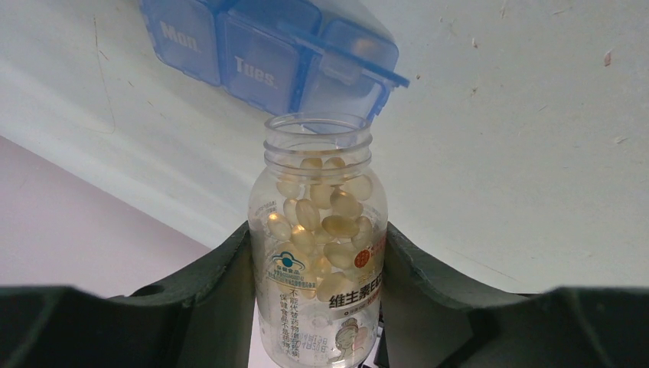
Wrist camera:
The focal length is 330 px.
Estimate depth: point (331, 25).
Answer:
Point (331, 25) lies at roughly 10.7 centimeters from the camera.
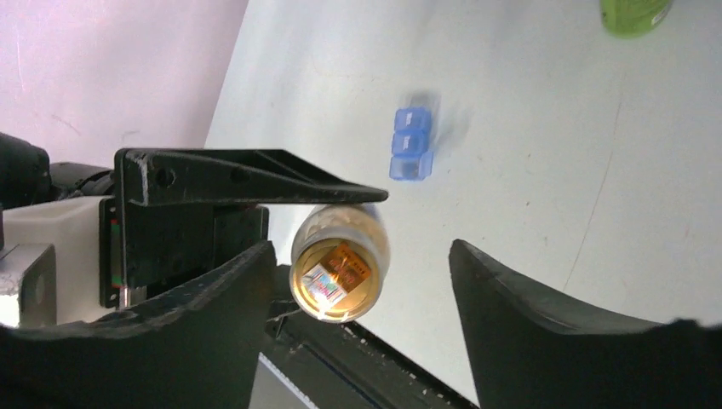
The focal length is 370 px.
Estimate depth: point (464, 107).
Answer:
Point (464, 107) lies at roughly 42.0 centimeters from the camera.
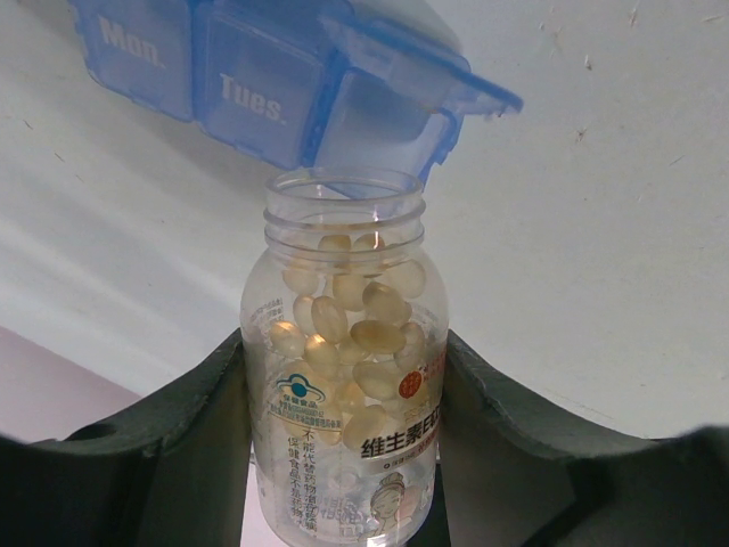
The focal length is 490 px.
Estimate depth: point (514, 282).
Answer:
Point (514, 282) lies at roughly 16.9 centimeters from the camera.
